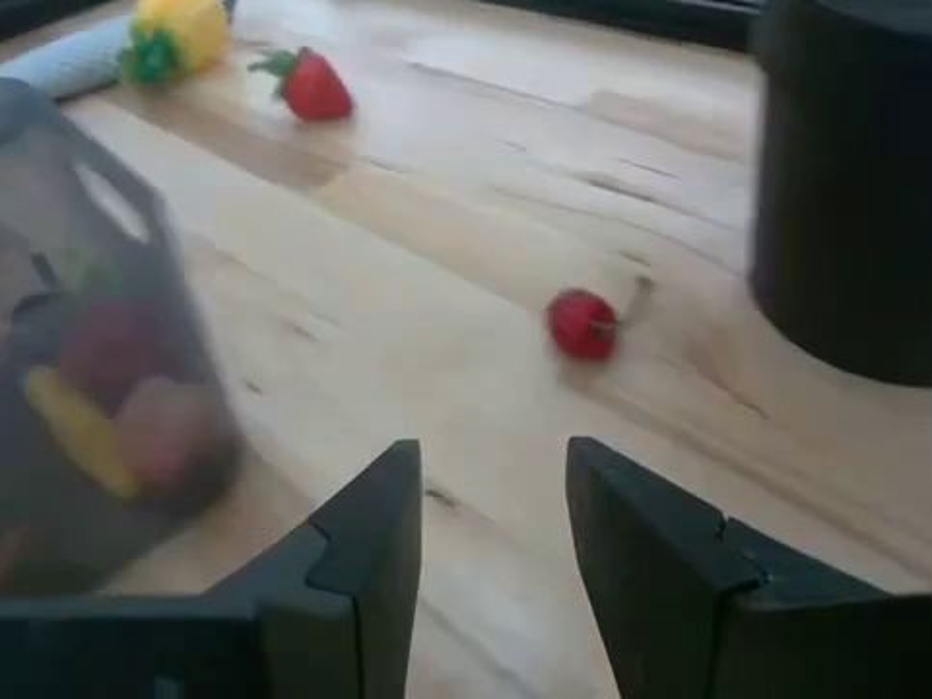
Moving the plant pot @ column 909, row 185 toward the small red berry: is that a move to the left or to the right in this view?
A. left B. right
A
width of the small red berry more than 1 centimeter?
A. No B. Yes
B
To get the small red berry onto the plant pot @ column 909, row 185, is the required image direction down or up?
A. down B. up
B
